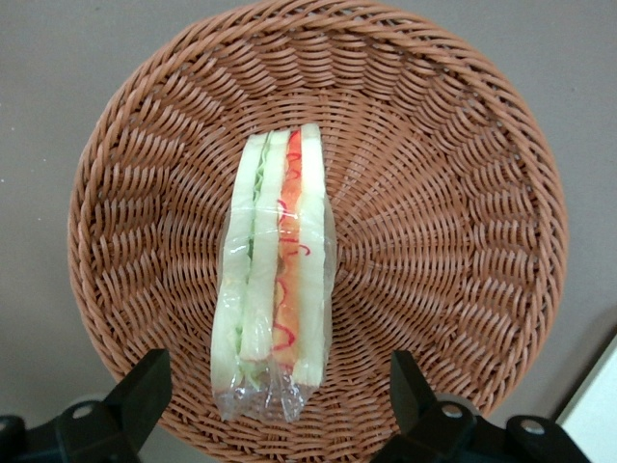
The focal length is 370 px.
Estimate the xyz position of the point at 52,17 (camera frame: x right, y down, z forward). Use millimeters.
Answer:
(-173, -147, 250)

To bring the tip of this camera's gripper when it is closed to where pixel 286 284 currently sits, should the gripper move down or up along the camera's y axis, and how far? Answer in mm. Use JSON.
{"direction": "up", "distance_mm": 31}

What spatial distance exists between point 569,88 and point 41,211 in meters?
0.38

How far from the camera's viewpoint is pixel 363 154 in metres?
0.24

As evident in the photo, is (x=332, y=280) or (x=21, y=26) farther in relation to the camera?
(x=21, y=26)

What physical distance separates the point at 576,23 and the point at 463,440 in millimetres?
275

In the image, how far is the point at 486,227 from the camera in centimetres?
24.4

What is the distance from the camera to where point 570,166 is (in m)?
0.26

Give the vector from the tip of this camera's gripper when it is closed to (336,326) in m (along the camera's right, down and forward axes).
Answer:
(0.031, 0.012, 0.106)

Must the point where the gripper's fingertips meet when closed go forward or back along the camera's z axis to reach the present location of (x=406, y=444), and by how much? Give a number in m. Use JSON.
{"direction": "back", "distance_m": 0.079}

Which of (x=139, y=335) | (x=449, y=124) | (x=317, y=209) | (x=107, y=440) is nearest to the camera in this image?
(x=107, y=440)

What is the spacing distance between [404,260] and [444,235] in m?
0.03

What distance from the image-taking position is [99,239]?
229mm

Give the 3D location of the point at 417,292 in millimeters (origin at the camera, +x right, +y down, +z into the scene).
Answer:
(75, 39, 261)

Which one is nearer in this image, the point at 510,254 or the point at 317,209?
the point at 317,209

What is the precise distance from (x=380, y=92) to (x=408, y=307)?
146 millimetres

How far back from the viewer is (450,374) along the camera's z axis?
0.819ft

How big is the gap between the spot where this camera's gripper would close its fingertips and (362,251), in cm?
11.5

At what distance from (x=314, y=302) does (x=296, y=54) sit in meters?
0.14

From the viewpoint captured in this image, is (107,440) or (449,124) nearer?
(107,440)

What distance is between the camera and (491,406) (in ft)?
0.76

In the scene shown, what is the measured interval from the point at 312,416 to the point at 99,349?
0.497 ft

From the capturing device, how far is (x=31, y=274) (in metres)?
0.28

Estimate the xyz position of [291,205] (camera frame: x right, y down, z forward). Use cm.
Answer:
(-0.9, -1.5, 18.2)

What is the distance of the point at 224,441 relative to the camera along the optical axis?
0.25 meters

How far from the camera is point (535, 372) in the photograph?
0.29 meters

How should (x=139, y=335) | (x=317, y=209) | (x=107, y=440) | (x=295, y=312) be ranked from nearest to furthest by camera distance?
1. (x=107, y=440)
2. (x=295, y=312)
3. (x=317, y=209)
4. (x=139, y=335)
